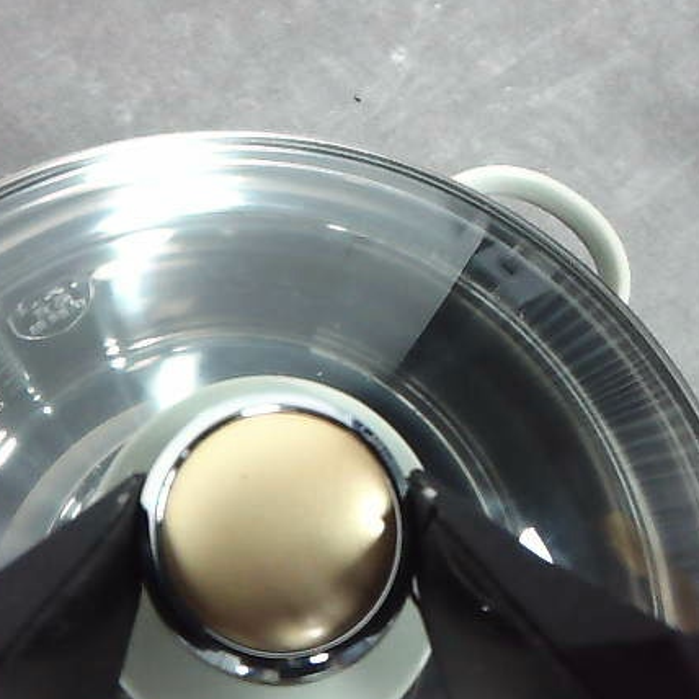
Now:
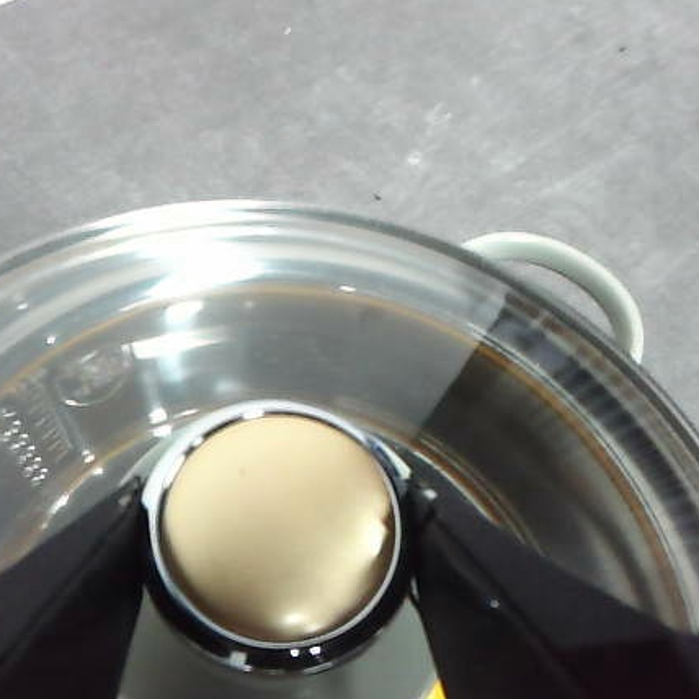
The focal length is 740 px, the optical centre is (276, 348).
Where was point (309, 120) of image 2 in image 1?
[287, 4]
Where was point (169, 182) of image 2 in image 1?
[131, 71]
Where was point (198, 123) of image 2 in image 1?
[164, 3]
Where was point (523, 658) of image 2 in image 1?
on the gripper
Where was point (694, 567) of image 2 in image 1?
[661, 531]
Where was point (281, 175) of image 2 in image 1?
[255, 69]
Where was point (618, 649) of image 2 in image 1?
on the gripper
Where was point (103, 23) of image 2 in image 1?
out of view
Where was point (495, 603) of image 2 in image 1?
on the gripper
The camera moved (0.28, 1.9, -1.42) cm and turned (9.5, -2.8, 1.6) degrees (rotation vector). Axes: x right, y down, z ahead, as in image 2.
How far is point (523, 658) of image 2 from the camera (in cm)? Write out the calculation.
In image 1: it moves with the camera, so can't triangulate
Estimated depth ≈ 8.9 cm
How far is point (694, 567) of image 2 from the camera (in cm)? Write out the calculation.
In image 1: (661, 531)
Lens distortion: small
With the camera's turn undone = (661, 531) rotated by (-9.5, 2.8, -1.6) degrees = (739, 663)
Shift in y = 663 - 567 = 96 px
Pixels from centre = 663 - 348 = 315 px
Depth = (focal length · move down - pixels from centre · move ahead) / shift = (740 · 1.9 - 315 · (-1.42)) / 96 = (1406 - (-447.3)) / 96 = 1853.3 / 96 = 19.3 cm
